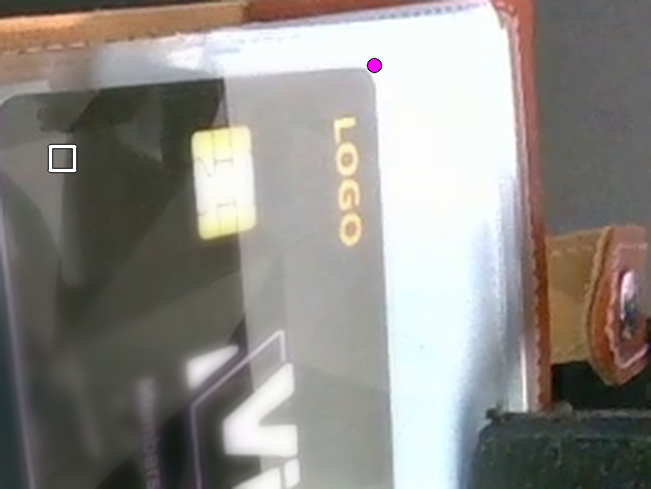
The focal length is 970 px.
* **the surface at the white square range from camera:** 8.8 centimeters
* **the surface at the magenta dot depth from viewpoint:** 12.0 centimeters
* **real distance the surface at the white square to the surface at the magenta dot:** 4.6 centimeters
